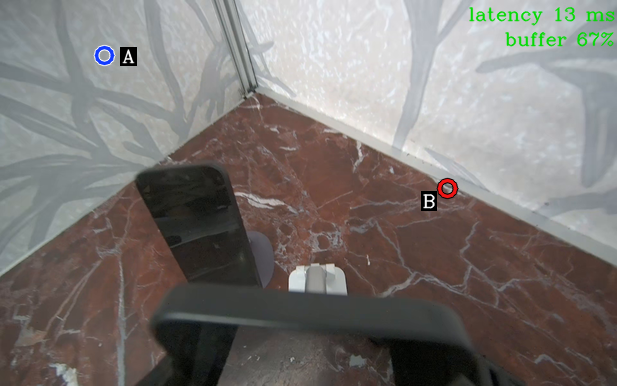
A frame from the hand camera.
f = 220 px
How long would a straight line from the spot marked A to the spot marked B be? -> distance from the spot marked A to the spot marked B is roughly 0.568 m
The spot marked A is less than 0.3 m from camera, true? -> No
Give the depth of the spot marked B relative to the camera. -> Along the camera's viewing axis, the spot marked B is 0.305 m out.
